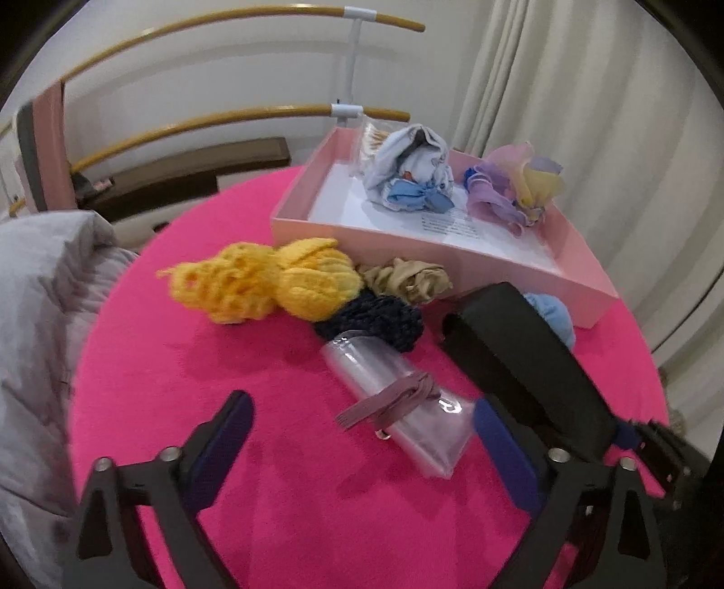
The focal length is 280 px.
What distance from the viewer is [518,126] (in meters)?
0.937

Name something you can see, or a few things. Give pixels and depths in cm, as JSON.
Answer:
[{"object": "mauve ribbon", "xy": [398, 398], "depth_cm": 12.2}]

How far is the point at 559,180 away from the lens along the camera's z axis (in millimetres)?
213

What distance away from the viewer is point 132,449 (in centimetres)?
11.1

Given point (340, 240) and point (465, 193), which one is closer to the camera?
point (340, 240)

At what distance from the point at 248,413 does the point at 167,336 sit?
0.356 ft

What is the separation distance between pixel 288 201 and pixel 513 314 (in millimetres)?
176

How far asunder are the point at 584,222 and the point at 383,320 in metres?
1.104

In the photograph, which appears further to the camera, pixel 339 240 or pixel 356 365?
pixel 339 240

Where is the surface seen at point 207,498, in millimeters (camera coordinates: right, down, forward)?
(-45, 55, 62)

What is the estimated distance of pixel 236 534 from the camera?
9.8cm

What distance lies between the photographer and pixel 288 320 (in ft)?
0.602

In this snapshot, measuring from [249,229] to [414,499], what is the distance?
0.248 m

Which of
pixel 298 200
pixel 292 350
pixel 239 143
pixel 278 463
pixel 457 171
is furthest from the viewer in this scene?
pixel 239 143

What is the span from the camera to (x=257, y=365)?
160mm

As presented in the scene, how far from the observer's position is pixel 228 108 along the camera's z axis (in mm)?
998

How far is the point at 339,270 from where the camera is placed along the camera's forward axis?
0.164m

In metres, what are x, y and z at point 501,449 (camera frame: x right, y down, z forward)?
(0.051, 0.048, 0.081)
